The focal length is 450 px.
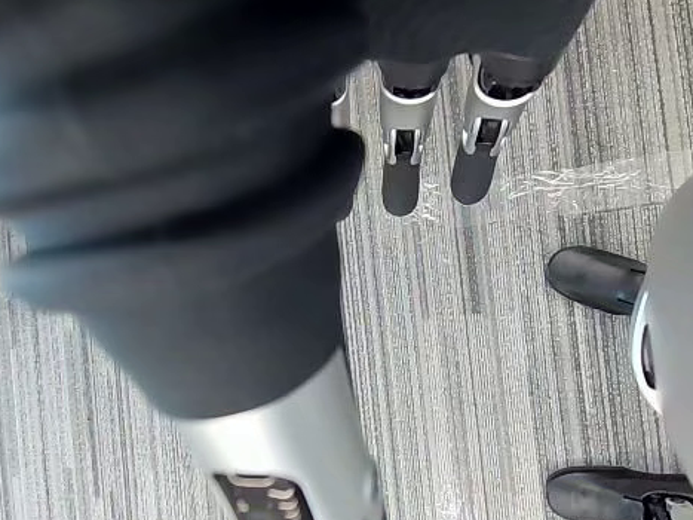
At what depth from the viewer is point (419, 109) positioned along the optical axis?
144 millimetres

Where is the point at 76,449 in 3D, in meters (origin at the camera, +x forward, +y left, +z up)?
(0.882, 0.533, -0.374)

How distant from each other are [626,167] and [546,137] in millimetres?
97

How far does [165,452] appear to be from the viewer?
78.5cm

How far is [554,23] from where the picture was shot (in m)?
0.08

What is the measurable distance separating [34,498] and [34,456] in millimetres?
90

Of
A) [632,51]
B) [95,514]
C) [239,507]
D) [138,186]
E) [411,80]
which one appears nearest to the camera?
[138,186]

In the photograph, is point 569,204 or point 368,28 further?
point 569,204

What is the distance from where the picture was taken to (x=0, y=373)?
0.99 meters

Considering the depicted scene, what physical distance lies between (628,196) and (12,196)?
60.9 cm

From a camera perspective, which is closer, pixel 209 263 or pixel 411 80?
pixel 209 263

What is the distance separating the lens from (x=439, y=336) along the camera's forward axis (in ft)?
1.99

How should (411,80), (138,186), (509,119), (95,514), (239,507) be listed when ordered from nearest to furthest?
(138,186) → (239,507) → (411,80) → (509,119) → (95,514)

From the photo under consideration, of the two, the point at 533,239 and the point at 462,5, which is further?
the point at 533,239

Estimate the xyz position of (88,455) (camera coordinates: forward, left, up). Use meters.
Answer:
(0.866, 0.502, -0.380)

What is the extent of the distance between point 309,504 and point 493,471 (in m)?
0.60

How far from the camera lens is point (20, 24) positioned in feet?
0.13

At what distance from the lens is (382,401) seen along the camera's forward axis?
63.7cm

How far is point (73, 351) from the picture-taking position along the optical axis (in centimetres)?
89.0

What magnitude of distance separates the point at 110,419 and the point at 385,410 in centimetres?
54.6

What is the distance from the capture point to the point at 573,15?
0.268 ft

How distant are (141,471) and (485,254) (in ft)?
2.34

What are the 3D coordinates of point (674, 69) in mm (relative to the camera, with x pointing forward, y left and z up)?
(526, -372, 216)
